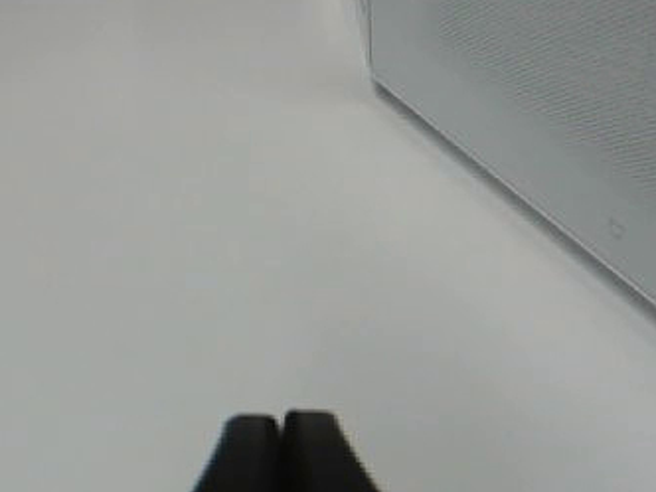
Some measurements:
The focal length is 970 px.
Q1. Estimate the camera's range to pixel 174,334.
A) 18 inches
B) 10 inches
A1. A

Q2. How much farther than pixel 384,336 is pixel 287,20 from the camera?
A) 6 inches
B) 3 inches
A2. A

Q3. Measure pixel 174,334 to pixel 236,147, straight line.
A) 7 inches
B) 10 inches
C) 15 inches
D) 5 inches
A3. D

Q4. How far away from the viewer does pixel 516,273 sit?
A) 32 inches
B) 55 inches
C) 18 inches
A4. C

